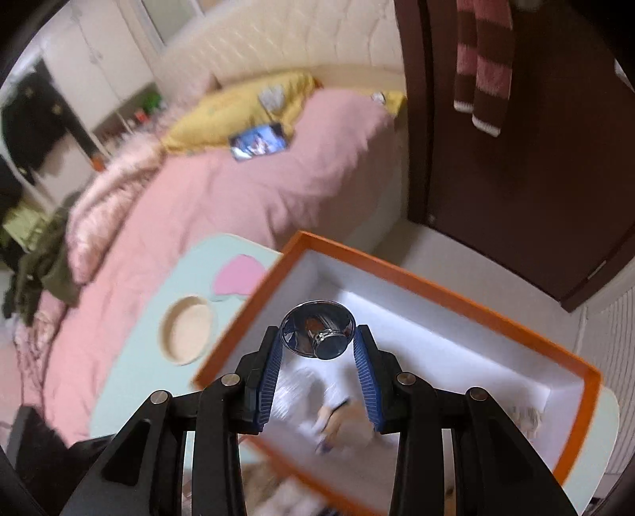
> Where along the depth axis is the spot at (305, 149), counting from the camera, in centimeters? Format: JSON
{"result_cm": 49.2}
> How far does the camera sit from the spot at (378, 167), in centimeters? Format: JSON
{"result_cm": 57.8}
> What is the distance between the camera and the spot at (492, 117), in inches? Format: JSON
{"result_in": 12.5}
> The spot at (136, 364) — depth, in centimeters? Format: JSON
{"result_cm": 21.2}
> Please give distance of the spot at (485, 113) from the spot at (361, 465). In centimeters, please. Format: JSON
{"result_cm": 57.3}
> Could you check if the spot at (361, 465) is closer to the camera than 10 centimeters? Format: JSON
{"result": false}
